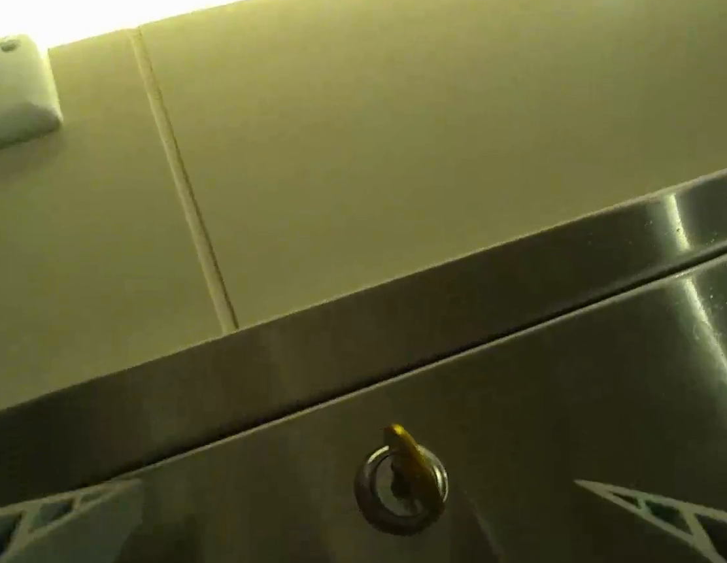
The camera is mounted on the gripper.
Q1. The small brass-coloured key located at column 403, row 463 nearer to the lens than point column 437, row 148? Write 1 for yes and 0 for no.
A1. 1

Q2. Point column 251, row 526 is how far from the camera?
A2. approx. 14.5 centimetres

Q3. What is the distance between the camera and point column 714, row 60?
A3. approx. 22.8 centimetres

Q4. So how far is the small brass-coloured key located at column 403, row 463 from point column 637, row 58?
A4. approx. 17.2 centimetres

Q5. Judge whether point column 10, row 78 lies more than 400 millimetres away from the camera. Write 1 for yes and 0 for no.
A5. 0

